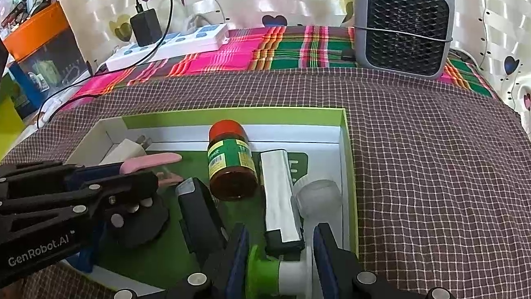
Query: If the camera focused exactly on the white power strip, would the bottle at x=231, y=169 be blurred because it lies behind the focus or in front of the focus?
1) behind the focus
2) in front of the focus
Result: 2
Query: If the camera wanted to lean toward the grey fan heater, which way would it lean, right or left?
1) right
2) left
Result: 1
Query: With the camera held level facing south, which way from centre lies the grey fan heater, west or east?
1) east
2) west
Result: 2
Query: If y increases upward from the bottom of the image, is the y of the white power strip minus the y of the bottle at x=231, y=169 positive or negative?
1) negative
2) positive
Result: 2
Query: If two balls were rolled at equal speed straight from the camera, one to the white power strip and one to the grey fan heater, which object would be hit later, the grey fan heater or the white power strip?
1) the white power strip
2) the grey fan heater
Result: 1
